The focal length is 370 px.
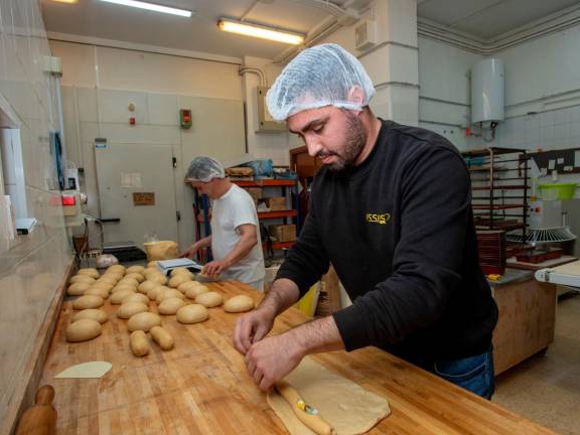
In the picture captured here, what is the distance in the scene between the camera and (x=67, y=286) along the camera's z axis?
205 cm

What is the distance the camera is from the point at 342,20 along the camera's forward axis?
12.3 ft

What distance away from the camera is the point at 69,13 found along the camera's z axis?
12.6 ft

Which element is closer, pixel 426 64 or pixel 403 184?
pixel 403 184

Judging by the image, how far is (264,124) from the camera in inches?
198

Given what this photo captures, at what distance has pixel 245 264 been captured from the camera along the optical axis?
2491 millimetres

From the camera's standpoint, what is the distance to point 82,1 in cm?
362

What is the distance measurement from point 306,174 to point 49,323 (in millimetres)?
4135

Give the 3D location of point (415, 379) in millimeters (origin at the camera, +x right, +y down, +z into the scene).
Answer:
(313, 402, 908)

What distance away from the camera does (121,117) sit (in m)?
4.63

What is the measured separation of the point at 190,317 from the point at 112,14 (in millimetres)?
3775

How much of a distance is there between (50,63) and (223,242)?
6.41 feet

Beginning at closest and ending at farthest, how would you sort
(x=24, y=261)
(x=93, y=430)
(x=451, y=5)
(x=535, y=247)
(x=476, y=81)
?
(x=93, y=430)
(x=24, y=261)
(x=535, y=247)
(x=451, y=5)
(x=476, y=81)

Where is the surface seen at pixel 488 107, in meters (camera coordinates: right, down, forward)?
(2.37, -1.31, 4.30)

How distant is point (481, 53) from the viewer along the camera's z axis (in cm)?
462

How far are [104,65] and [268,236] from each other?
9.32 ft

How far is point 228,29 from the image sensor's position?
13.3 ft

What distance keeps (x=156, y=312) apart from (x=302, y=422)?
3.31 ft

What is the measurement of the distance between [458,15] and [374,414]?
4.42 metres

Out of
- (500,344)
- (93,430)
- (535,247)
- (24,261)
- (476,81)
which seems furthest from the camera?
(476,81)

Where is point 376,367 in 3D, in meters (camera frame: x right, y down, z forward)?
(0.23, 0.40, 0.99)

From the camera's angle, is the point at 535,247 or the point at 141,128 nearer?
the point at 535,247

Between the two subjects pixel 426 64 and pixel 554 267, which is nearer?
pixel 554 267
